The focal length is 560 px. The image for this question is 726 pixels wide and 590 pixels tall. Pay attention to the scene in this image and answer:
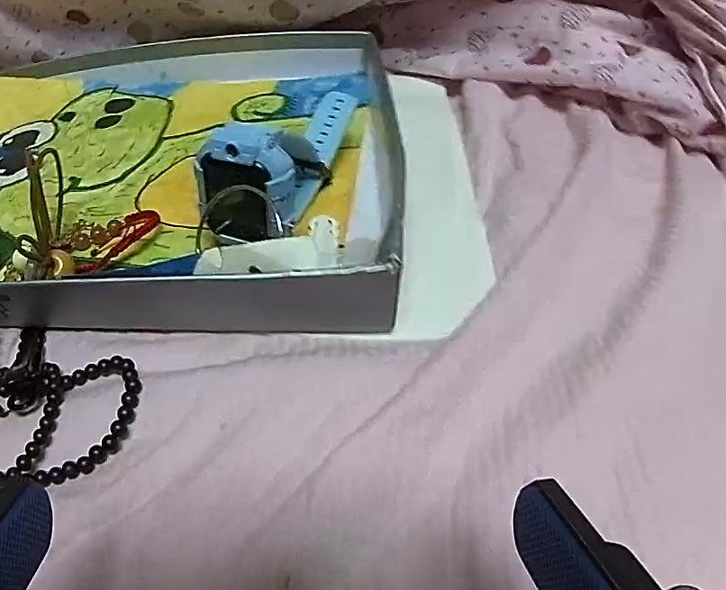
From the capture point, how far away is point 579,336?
0.194 m

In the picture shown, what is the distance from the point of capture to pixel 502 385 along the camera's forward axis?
7.16 inches

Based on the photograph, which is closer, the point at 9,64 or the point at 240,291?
the point at 240,291

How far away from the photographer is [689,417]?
0.165 m

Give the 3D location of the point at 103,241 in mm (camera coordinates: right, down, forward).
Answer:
(-122, -26, 241)

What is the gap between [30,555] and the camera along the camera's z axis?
0.277ft

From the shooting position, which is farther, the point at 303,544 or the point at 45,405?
the point at 45,405

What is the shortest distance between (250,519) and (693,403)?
0.507 feet

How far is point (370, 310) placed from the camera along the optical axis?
0.654 ft

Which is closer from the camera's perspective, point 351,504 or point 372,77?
point 351,504

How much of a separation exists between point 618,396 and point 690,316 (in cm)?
5.7

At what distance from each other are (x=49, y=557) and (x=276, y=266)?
122mm

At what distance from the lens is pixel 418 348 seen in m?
0.200

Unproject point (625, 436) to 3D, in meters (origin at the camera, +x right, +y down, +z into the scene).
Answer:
(0.087, 0.044, 0.163)

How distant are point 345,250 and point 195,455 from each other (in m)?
0.114

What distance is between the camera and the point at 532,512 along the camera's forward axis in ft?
0.342

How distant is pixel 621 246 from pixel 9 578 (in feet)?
0.823

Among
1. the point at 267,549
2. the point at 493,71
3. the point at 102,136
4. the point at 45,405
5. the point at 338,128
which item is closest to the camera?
the point at 267,549

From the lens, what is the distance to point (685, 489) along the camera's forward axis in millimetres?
147

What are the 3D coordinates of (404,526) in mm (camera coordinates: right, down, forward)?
(13, 66, 149)

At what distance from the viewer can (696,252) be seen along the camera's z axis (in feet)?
0.734

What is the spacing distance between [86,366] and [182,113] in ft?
0.697

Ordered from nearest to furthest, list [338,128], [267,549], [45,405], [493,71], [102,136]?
[267,549] → [45,405] → [338,128] → [102,136] → [493,71]
